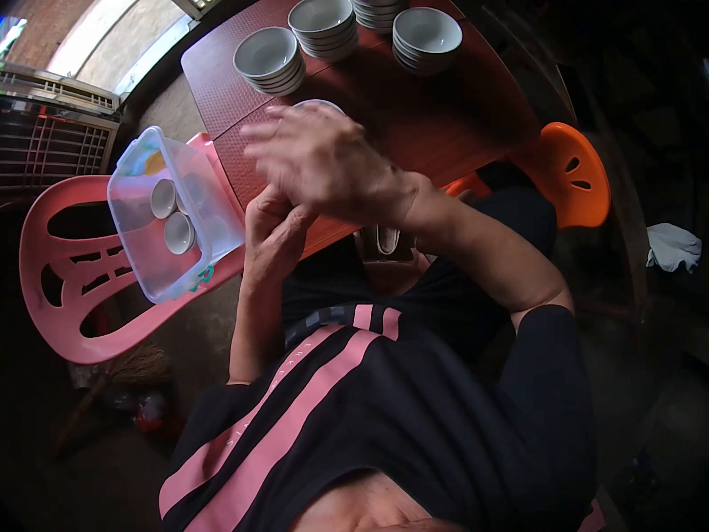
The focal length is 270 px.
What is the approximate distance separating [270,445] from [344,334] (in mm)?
166

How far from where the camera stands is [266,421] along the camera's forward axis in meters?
0.21

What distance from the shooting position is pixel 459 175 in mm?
412

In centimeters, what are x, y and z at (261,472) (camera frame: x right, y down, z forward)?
(-7.1, 16.5, 16.0)

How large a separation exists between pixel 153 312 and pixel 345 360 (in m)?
0.48

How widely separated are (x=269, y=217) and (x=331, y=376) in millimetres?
166

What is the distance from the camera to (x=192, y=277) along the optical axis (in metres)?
0.42

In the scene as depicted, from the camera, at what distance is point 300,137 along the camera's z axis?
0.645 feet

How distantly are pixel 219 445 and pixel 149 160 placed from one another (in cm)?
58.8

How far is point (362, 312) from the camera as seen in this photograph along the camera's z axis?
0.42m

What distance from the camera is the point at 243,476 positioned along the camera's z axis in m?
0.16

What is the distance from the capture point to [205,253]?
412 mm

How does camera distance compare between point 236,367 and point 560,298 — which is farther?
point 236,367

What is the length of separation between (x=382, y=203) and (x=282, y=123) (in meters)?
0.11

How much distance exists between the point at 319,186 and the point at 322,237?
266 mm

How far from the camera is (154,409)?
3.149ft

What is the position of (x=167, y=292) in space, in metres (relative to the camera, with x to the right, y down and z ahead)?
(-0.359, 0.054, 0.433)

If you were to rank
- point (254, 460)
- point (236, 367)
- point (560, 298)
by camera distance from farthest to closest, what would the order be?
point (236, 367) → point (560, 298) → point (254, 460)

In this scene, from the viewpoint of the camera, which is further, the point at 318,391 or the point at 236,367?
the point at 236,367

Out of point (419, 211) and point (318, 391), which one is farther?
point (318, 391)

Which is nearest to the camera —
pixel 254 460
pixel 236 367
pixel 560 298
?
pixel 254 460

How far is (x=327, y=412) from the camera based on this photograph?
0.700ft

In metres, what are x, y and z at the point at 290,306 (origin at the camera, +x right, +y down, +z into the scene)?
(-0.122, 0.078, 0.512)
